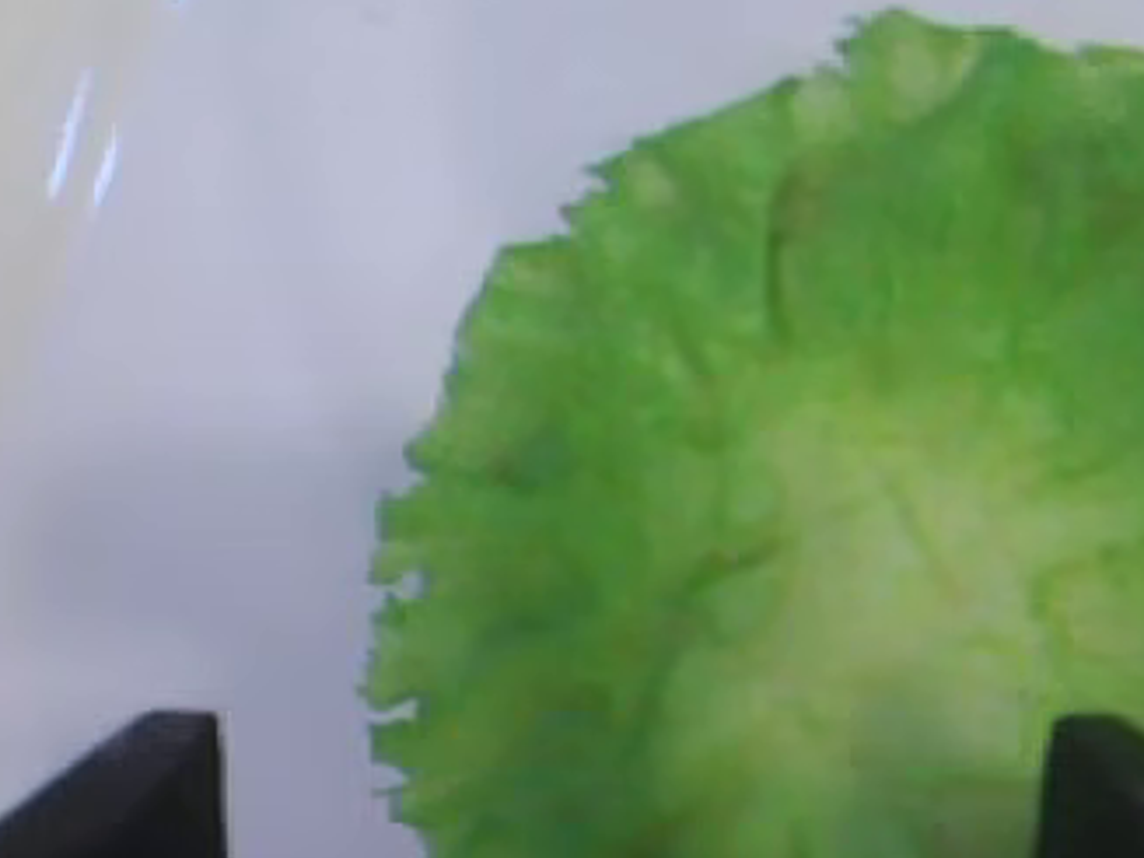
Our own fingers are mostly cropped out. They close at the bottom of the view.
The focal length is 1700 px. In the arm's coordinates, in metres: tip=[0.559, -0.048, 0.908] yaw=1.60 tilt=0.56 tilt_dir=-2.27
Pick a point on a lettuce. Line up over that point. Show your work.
Lettuce: pixel (977, 579)
Where the gripper would land: (843, 736)
Offset right in the image ≈ 0.012 m
Offset up in the image ≈ 0.016 m
Image right, in the arm's axes = (cos(yaw), sin(yaw)) = (cos(1.60), sin(1.60)) = (-0.029, 1.000)
Image up, in the arm's axes = (-sin(yaw), cos(yaw)) = (-1.000, -0.029)
Move = offset right * image right + offset up * image up = 0.012 * (-0.029, 1.000) + 0.016 * (-1.000, -0.029) = (-0.016, 0.012) m
New position = tip + move = (0.559, -0.048) + (-0.016, 0.012) = (0.543, -0.036) m
Length of the move = sqrt((-0.016)^2 + 0.012^2) = 0.02000 m
Already lined up (within 0.02 m)? 0.02000 >= 0.02, so no
